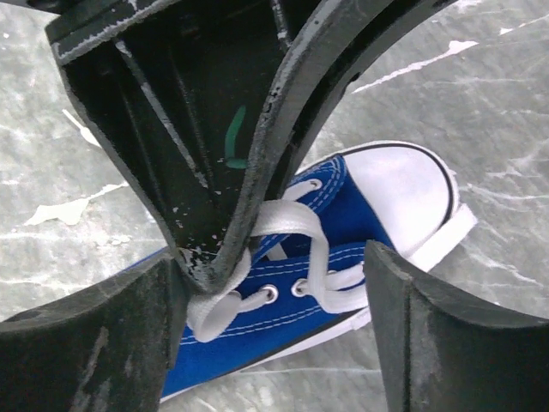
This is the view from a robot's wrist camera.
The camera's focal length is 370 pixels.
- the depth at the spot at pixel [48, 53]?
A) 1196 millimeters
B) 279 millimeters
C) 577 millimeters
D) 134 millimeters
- B
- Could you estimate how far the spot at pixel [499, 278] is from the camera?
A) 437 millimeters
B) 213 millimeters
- B
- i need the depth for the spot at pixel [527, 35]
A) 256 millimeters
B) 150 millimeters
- A
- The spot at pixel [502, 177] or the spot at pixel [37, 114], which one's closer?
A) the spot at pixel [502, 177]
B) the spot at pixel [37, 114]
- A
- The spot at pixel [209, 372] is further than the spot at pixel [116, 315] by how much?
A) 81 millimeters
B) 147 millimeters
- A
